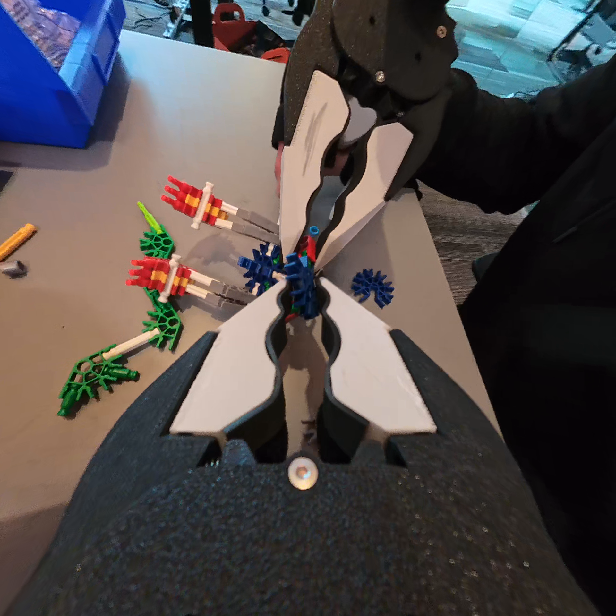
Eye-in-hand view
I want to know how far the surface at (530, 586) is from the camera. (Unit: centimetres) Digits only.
3.8
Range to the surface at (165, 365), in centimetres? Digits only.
17.2
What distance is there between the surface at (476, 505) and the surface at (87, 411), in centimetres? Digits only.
19.5
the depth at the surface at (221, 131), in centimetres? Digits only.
28.2
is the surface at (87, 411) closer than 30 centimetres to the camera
Yes.
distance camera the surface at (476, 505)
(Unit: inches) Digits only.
2.0
